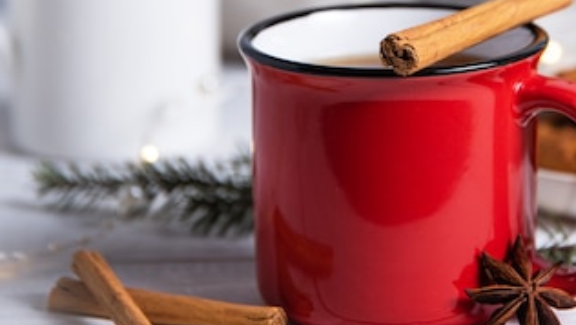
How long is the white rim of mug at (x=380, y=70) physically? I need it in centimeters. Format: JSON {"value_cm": 9}
